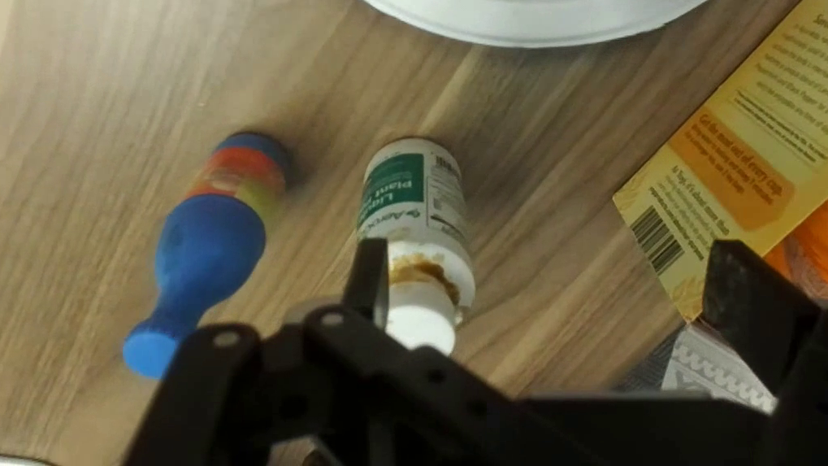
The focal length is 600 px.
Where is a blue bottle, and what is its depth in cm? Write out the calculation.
Position in the image: (212, 236)
Opposite edges: (163, 226), (243, 283)
Apparent size = √((243 − 163)² + (283 − 226)²) = 98 px
True size ≈ 3.1 cm
Distance = focal length × true size / apparent size = 600 × 3.1 / 98 = 19.0 cm
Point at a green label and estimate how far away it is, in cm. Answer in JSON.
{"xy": [396, 176], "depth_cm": 22.0}
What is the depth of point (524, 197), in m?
0.265
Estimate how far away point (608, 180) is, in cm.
26.2
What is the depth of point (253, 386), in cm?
10.3
